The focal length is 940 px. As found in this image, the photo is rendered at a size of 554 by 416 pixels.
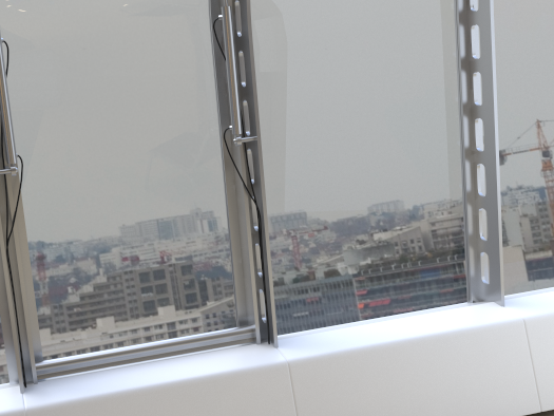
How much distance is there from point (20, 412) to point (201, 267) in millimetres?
1421

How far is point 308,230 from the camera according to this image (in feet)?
19.8

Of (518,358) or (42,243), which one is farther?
(518,358)

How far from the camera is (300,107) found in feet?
19.2

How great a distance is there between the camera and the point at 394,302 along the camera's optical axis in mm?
6330

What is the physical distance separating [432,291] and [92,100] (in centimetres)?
261

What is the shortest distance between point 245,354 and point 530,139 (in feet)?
7.89

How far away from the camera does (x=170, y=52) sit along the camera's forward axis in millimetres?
5534

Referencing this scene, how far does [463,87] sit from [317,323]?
1.79m

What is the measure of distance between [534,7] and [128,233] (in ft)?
9.87

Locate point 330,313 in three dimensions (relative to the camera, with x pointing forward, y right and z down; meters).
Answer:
(6.20, 0.34, 0.68)

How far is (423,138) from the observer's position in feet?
20.2

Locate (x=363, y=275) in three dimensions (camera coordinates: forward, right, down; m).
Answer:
(6.22, 0.56, 0.43)

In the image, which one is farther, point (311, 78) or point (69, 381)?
point (311, 78)

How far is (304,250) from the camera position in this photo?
606 cm

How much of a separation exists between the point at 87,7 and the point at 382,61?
190 cm

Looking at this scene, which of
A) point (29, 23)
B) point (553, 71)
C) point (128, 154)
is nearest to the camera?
point (29, 23)

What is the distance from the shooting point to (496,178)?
604 centimetres

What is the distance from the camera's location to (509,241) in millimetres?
6513

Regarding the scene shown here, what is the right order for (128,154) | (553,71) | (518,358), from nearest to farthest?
(128,154)
(518,358)
(553,71)

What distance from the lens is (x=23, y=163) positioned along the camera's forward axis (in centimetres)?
539

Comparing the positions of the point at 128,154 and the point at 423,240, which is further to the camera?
the point at 423,240

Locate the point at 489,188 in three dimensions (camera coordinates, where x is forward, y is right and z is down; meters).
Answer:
(6.14, 1.34, -0.13)
